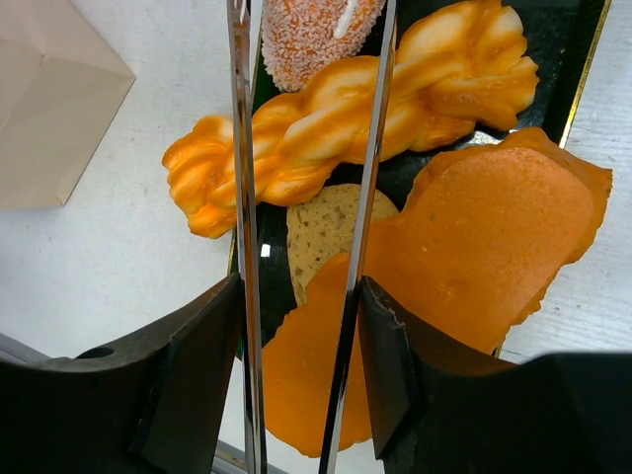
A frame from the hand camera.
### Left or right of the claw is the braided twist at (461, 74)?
right

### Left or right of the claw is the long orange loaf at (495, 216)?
right

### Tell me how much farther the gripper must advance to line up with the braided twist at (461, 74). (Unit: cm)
10.3

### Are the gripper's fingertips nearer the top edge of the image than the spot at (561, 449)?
yes

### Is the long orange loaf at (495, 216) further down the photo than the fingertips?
no

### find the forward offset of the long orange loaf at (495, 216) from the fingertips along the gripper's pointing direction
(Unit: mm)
35

